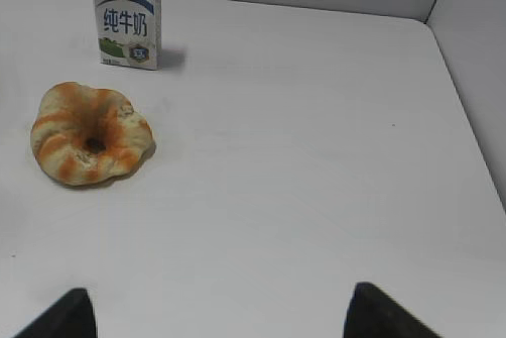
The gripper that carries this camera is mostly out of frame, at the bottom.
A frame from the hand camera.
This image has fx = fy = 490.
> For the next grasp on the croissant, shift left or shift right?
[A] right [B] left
B
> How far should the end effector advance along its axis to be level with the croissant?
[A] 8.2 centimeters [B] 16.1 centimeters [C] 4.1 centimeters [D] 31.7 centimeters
D
